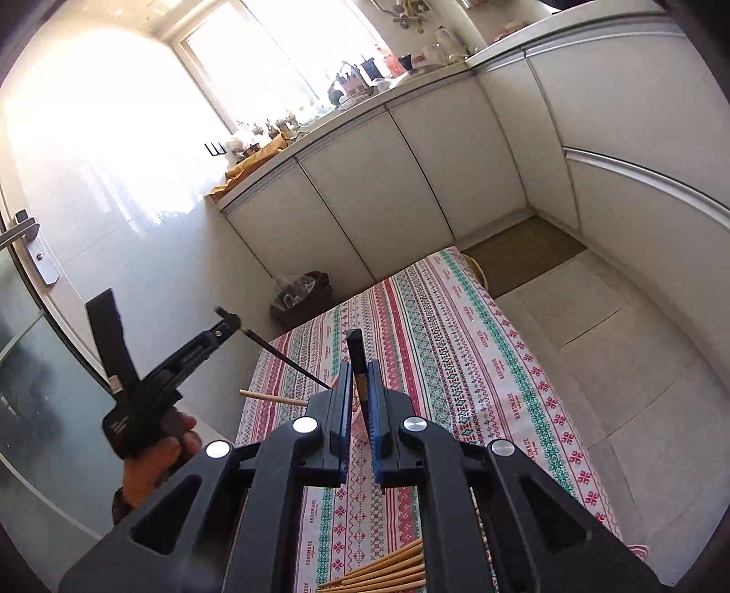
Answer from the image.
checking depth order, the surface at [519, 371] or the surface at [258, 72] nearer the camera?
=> the surface at [519, 371]
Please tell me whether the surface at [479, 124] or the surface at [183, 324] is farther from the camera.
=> the surface at [479, 124]
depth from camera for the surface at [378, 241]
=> 115 cm
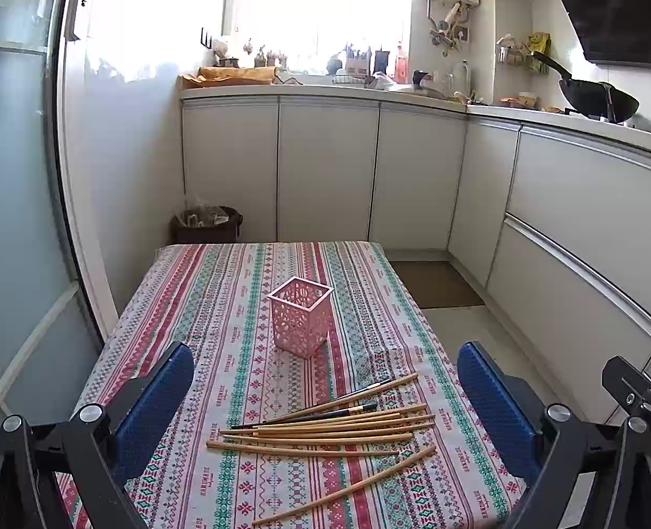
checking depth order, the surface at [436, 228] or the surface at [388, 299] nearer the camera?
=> the surface at [388, 299]
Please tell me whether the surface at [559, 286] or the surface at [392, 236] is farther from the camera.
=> the surface at [392, 236]
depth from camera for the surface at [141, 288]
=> 63 cm
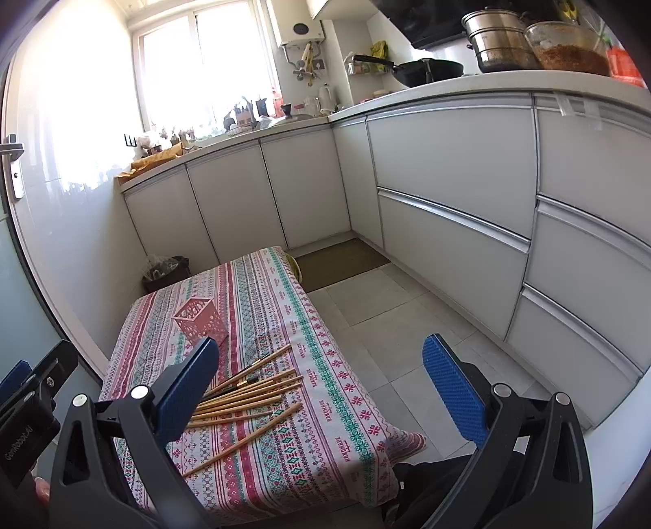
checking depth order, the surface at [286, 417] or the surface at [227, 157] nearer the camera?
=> the surface at [286, 417]
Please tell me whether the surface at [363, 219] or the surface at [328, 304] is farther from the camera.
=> the surface at [363, 219]
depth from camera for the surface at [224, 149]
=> 109 cm
